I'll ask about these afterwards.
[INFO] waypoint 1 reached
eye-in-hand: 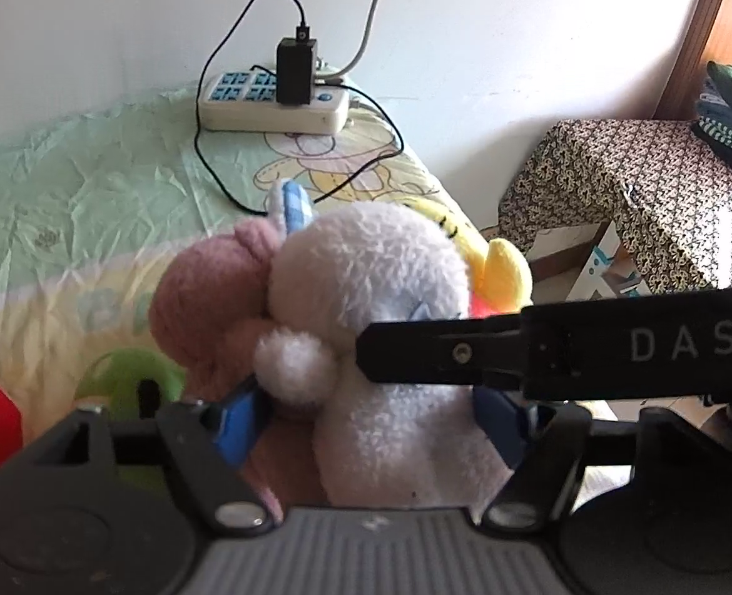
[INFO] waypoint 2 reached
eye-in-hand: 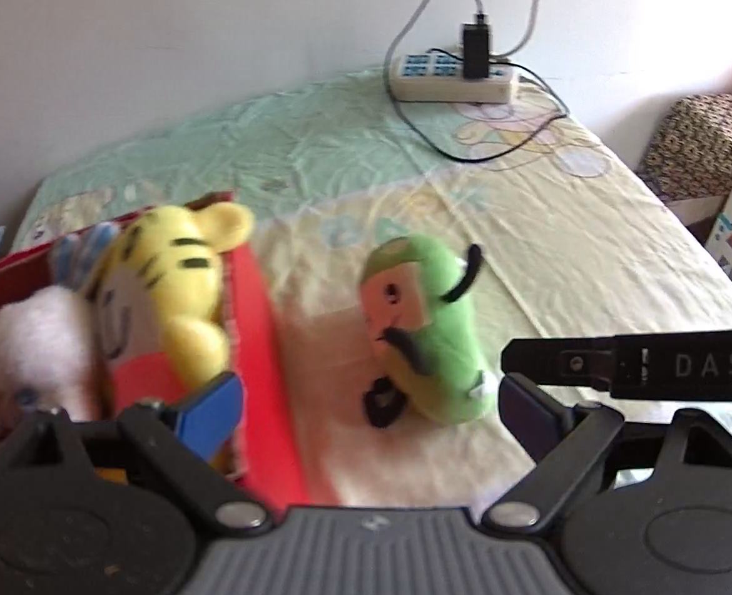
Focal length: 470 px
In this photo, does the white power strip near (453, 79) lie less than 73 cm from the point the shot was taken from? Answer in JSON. {"result": true}
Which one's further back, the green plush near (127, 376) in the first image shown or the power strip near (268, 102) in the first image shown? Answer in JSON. {"result": "power strip"}
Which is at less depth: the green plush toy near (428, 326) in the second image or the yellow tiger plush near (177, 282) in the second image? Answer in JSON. {"result": "yellow tiger plush"}
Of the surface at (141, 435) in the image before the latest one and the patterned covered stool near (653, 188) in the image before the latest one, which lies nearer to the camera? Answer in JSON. {"result": "surface at (141, 435) in the image before the latest one"}
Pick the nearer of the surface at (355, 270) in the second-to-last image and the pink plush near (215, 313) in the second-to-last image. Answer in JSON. {"result": "surface at (355, 270) in the second-to-last image"}
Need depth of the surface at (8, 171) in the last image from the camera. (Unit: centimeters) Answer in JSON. {"result_cm": 59.6}
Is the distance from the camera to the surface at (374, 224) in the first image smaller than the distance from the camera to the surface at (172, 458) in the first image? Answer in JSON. {"result": false}
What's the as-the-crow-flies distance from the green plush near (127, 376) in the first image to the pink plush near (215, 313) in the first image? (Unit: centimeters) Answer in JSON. {"result_cm": 7.5}
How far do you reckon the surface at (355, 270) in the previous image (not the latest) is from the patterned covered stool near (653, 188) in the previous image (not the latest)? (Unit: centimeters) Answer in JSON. {"result_cm": 81.6}
